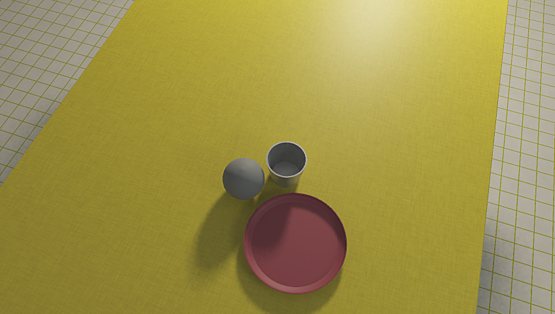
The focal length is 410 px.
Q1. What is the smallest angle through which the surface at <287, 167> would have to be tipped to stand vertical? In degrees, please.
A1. Approx. 90 degrees.

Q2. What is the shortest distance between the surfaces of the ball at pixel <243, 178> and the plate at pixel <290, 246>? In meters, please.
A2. Approx. 0.016 m.

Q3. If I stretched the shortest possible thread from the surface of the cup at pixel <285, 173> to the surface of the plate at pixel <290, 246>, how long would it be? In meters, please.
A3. Approx. 0.014 m.

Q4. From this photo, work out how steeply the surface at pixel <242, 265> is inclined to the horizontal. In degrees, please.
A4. Approx. 0 degrees.

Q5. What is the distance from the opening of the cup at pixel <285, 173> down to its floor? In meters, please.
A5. Approx. 0.052 m.

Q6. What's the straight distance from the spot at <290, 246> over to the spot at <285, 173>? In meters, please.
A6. Approx. 0.124 m.

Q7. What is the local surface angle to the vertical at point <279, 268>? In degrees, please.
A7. Approx. 90 degrees.

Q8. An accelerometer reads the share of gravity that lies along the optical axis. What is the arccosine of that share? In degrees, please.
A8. Approx. 28 degrees.

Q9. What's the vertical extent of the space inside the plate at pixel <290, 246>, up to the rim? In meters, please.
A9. Approx. 0.011 m.

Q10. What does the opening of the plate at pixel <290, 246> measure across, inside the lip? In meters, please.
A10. Approx. 0.155 m.

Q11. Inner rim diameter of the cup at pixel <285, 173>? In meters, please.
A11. Approx. 0.060 m.

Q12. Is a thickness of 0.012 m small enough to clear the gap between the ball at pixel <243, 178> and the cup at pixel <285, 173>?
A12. No.

